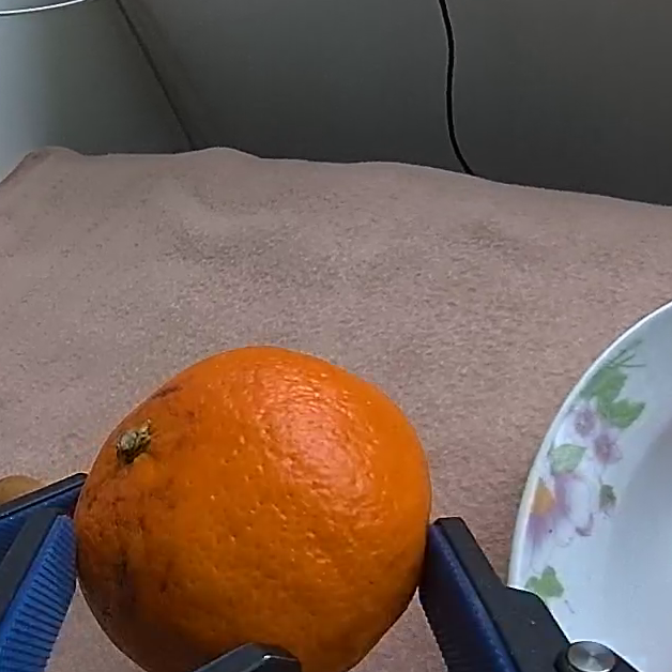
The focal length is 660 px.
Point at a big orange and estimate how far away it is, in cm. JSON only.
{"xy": [263, 499], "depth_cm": 9.9}
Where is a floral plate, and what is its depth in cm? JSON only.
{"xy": [661, 518], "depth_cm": 14.5}
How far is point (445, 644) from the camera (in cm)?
9.7
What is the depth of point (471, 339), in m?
0.215
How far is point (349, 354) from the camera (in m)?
0.230
